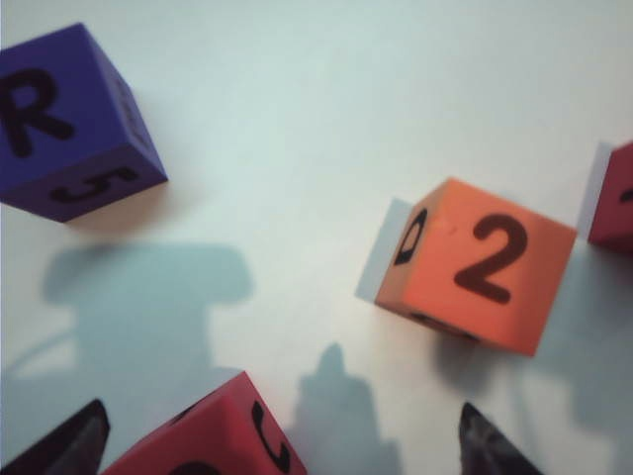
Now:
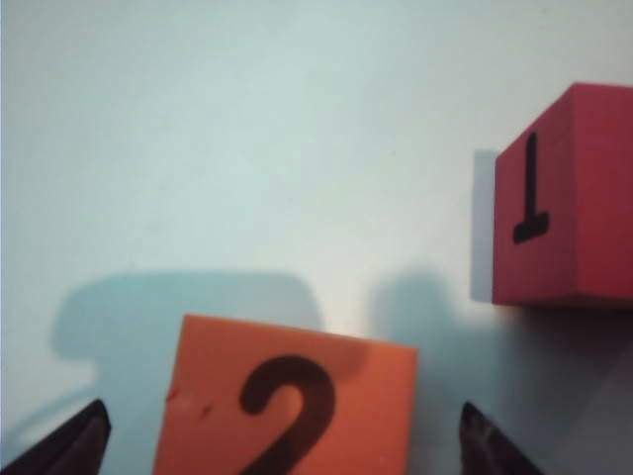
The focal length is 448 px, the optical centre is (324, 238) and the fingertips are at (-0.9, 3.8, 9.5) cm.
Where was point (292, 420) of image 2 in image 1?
[499, 249]
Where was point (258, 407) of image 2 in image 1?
[483, 237]
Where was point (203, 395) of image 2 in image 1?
[454, 222]
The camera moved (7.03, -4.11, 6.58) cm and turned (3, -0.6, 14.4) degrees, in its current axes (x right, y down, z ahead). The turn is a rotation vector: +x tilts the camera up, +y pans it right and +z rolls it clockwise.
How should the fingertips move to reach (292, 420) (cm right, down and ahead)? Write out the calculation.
In image 1: (499, 249)
Lens distortion: small
Without the rotation = (499, 249) rotated by (-3, 0.6, -14.4) degrees = (505, 228)
Shift in x = 505 - 292 = 213 px
Pixels from centre = 505 - 324 = 181 px
Depth = (focal length * move right - pixels from centre * move ahead) / shift = (448 * 7.03 - 181 * 6.58) / 213 = (3149.44 - 1190.98) / 213 = 1958.46 / 213 = 9.2 cm
Right of the camera = (x - centre x) * depth / focal length = (292 - 324) * 9.2 / 448 = -0.7 cm
Down from the camera = (y - centre y) * depth / focal length = (420 - 238) * 9.2 / 448 = 3.7 cm
Offset = (right, down, depth) - fingertips = (-0.7, 3.7, 9.2) - (-0.9, 3.8, 9.5) = (0.2, -0.1, -0.3) cm
Between the fingers? yes
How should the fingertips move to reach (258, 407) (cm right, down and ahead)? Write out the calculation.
In image 1: (483, 237)
Lens distortion: small
Without the rotation = (483, 237) rotated by (-3, 0.6, -14.4) degrees = (486, 220)
Shift in x = 486 - 258 = 228 px
Pixels from centre = 486 - 324 = 162 px
Depth = (focal length * move right - pixels from centre * move ahead) / shift = (448 * 7.03 - 162 * 6.58) / 228 = (3149.44 - 1065.96) / 228 = 2083.48 / 228 = 9.1 cm
Right of the camera = (x - centre x) * depth / focal length = (258 - 324) * 9.1 / 448 = -1.3 cm
Down from the camera = (y - centre y) * depth / focal length = (407 - 238) * 9.1 / 448 = 3.4 cm
Offset = (right, down, depth) - fingertips = (-1.3, 3.4, 9.1) - (-0.9, 3.8, 9.5) = (-0.4, -0.4, -0.4) cm
Between the fingers? yes
